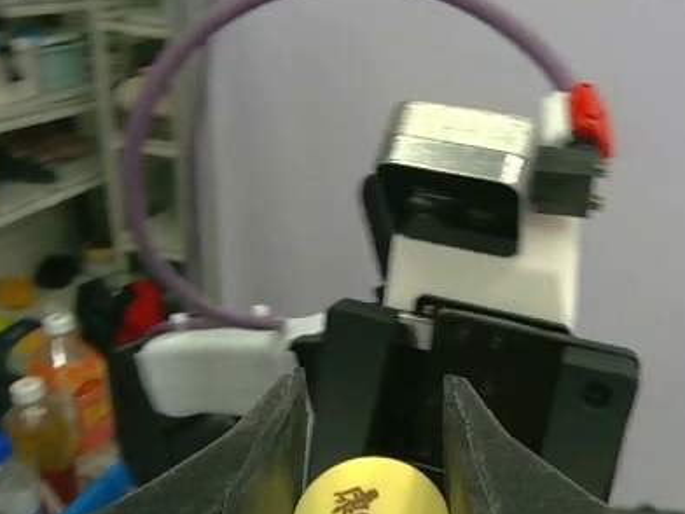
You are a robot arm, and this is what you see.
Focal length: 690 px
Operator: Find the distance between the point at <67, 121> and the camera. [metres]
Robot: approx. 2.821 metres
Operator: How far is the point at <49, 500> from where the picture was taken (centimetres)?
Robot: approx. 80.7 centimetres
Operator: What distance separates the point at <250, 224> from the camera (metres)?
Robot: approx. 0.736 metres
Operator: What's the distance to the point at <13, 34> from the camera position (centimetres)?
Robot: approx. 231.7 centimetres
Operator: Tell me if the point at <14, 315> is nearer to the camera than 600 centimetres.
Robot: yes
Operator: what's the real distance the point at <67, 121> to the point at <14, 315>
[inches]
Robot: approx. 30.7 inches
